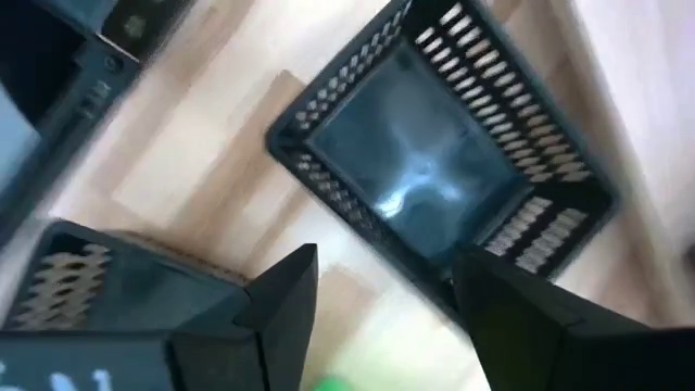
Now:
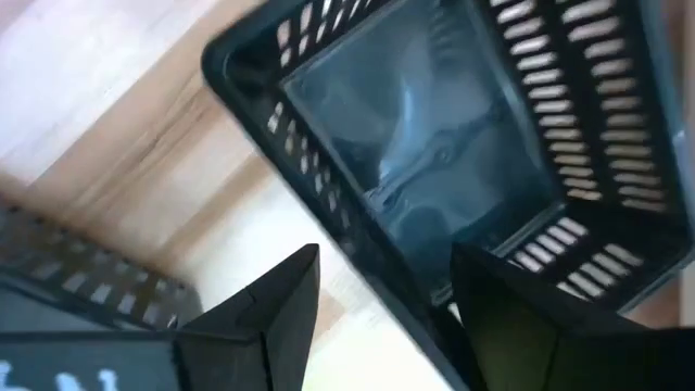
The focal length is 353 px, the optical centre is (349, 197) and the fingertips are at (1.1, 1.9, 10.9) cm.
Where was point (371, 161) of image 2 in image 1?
[378, 179]
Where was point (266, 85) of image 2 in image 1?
[296, 144]
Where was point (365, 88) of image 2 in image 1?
[363, 133]
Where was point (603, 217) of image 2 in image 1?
[558, 190]
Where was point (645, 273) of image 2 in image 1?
[592, 222]
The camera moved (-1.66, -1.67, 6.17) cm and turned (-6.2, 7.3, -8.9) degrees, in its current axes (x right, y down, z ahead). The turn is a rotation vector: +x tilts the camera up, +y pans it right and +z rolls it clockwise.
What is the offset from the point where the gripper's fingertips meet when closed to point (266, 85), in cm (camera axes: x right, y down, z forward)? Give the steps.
Match in image 1: (296, 144)
Lens distortion: small
With the camera's turn undone = (296, 144) rotated by (6.2, -7.3, 8.9) degrees = (260, 91)
Parallax in x = 260 - 266 = -6 px, too small to triangulate
Depth by eye ≈ 11.8 cm
Right of the camera = (x - centre x) × depth / focal length = (266 - 349) × 11.8 / 353 = -2.8 cm
Down from the camera = (y - centre y) × depth / focal length = (85 - 197) × 11.8 / 353 = -3.7 cm
From the fingertips = (right, down, depth) - fingertips = (-2.8, -3.7, 11.8) - (1.1, 1.9, 10.9) = (-3.9, -5.6, 0.9) cm
Between the fingers? no
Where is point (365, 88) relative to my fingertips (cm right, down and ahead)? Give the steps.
Match in image 1: (363, 133)
Lens distortion: small
With the camera's turn undone = (363, 133) rotated by (6.2, -7.3, 8.9) degrees = (331, 92)
Parallax in x = 331 - 365 = -34 px
Pixels from centre = 331 - 349 = -18 px
Depth = (focal length × move right - pixels from centre × move ahead) / parallax = (353 × (-1.66) - (-18) × 6.17) / (-34) = (-585.98 - (-111.06)) / (-34) = -474.92 / (-34) = 14.0 cm
Right of the camera = (x - centre x) × depth / focal length = (365 - 349) × 14.0 / 353 = 0.6 cm
Down from the camera = (y - centre y) × depth / focal length = (88 - 197) × 14.0 / 353 = -4.3 cm
From the fingertips = (right, down, depth) - fingertips = (0.6, -4.3, 14.0) - (1.1, 1.9, 10.9) = (-0.5, -6.2, 3.1) cm
Between the fingers? no
